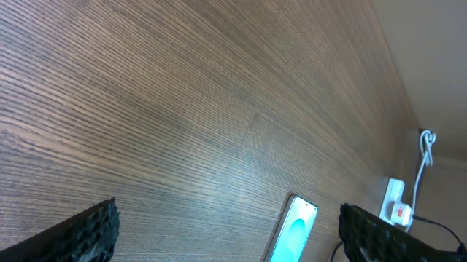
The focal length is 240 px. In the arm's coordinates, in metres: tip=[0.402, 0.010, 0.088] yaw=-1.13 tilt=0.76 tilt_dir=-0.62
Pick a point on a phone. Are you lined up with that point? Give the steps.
Phone: at (300, 212)
Spot straight below the gripper: (142, 163)
Gap right in the picture ≈ 0.203 m
Gap up in the picture ≈ -0.096 m
Picture right, in the arm's axes = (cos(yaw), sin(yaw)) = (cos(-1.13), sin(-1.13)) = (0.427, -0.904)
Picture up, in the arm's axes = (-sin(yaw), cos(yaw)) = (0.904, 0.427)
Move = gap right × picture right + gap up × picture up = 0.203 × (0.427, -0.904) + (-0.096) × (0.904, 0.427) = (0.000, -0.225) m
New position = tip + move = (0.402, 0.010) + (0.000, -0.225) = (0.402, -0.215) m
Length of the move = √(0.000² + (-0.225)²) = 0.225 m
Lined up (within 0.02 m)? 0.225 ≥ 0.02, so no
